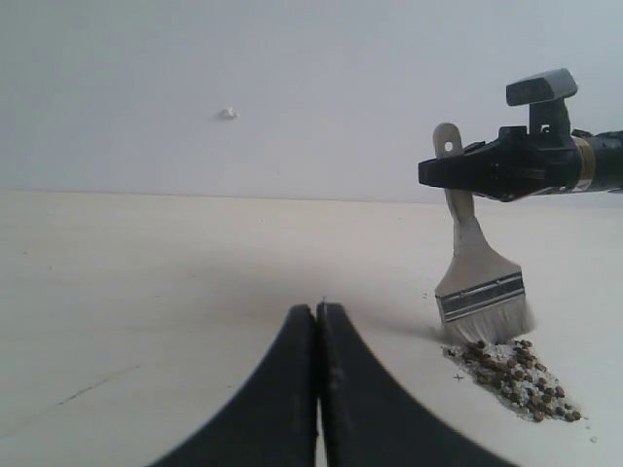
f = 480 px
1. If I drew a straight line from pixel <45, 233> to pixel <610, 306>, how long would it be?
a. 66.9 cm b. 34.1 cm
a.
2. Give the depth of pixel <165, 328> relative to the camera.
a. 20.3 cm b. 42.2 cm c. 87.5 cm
b.
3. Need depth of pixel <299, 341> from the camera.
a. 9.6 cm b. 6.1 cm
a.
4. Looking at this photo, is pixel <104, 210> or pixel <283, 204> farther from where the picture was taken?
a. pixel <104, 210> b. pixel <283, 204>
b.
